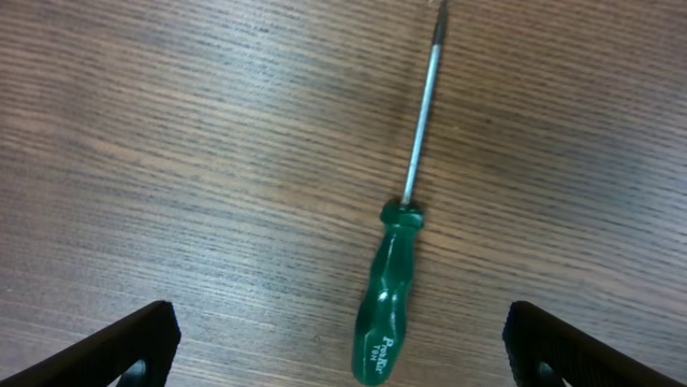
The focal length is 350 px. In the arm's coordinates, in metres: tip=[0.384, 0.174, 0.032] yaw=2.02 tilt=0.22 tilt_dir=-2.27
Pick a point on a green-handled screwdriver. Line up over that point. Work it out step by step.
Green-handled screwdriver: at (380, 323)
Going straight down, the gripper lands at: (352, 250)
Gap right in the picture ~ 0.011 m
Gap up in the picture ~ -0.020 m
Picture right, in the arm's axes = (cos(yaw), sin(yaw)) = (cos(2.02), sin(2.02)) = (-0.434, 0.901)
Picture up, in the arm's axes = (-sin(yaw), cos(yaw)) = (-0.901, -0.434)
Move = gap right * picture right + gap up * picture up = 0.011 * (-0.434, 0.901) + (-0.020) * (-0.901, -0.434) = (0.013, 0.019) m
New position = tip + move = (0.384, 0.174) + (0.013, 0.019) = (0.397, 0.193) m
Length of the move = sqrt(0.013**2 + 0.019**2) = 0.023 m
Already lined up (within 0.02 m)? 0.023 >= 0.02, so no
